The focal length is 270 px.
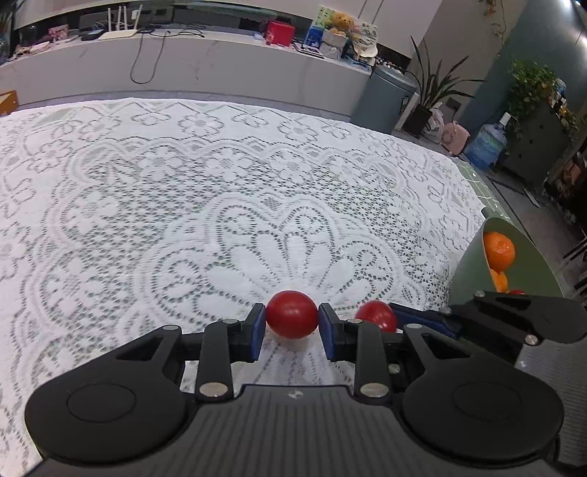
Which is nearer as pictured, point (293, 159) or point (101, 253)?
point (101, 253)

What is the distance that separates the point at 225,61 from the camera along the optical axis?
1106mm

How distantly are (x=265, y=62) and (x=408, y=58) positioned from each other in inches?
41.09

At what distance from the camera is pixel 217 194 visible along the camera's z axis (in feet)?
0.824

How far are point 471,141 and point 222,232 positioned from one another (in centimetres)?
249.0

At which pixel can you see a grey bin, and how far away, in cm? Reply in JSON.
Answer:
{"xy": [385, 99], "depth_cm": 122.7}

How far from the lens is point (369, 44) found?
1.286 m

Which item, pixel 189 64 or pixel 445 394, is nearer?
pixel 445 394

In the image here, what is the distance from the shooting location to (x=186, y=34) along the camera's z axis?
97.7 cm

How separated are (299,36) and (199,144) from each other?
1530 millimetres

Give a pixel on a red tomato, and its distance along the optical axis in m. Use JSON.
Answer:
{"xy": [291, 314], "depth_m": 0.148}

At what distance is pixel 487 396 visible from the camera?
0.048 m

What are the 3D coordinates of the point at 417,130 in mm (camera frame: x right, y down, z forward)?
(870, -822, 1694)

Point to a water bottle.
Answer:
(486, 144)

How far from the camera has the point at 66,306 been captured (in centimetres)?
14.2

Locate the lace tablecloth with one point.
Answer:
[184, 205]

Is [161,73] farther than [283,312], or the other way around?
[161,73]

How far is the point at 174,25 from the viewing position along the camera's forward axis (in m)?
1.040

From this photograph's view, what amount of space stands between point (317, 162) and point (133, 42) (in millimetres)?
1296

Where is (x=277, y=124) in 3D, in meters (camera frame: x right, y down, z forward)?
(-0.026, -0.175, 0.369)

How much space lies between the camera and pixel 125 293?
0.547 ft
